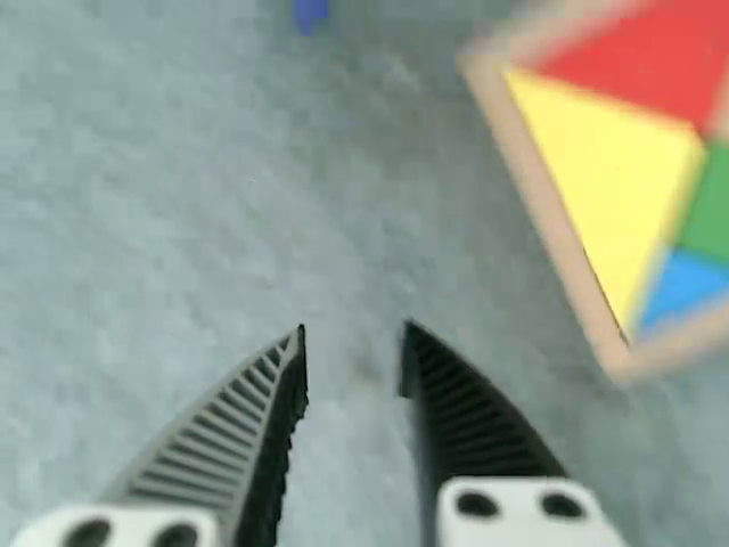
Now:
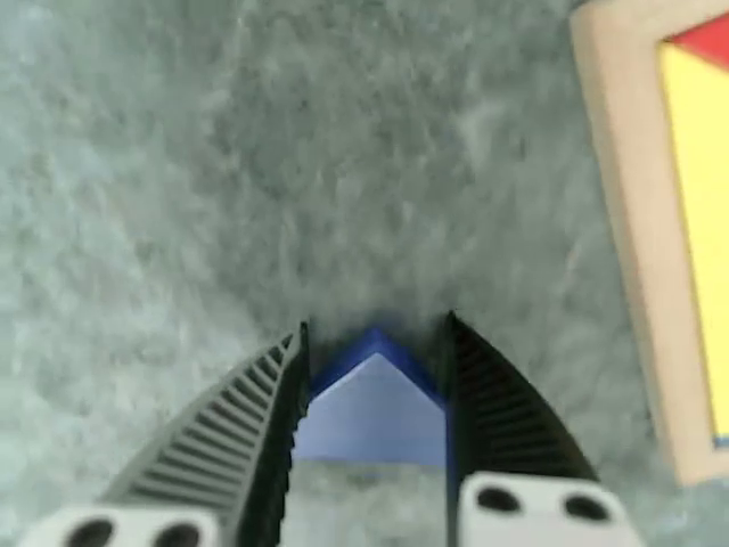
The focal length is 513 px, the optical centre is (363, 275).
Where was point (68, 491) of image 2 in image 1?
[191, 385]
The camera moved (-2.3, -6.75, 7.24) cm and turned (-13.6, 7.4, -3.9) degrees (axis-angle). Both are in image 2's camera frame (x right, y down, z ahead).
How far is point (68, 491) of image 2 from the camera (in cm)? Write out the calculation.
In image 1: (191, 385)
Lens distortion: small
Without the rotation = (191, 385) rotated by (13.6, -7.4, 3.9) degrees = (114, 249)
Shift in y = 249 - 491 = -242 px
Pixels from centre = 249 - 275 = -26 px
Depth = (focal length × move down - pixels from centre × move ahead) / shift = (513 × (-6.75) - (-26) × 7.24) / (-242) = (-3462.75 - (-188.24)) / (-242) = -3274.51 / (-242) = 13.5 cm
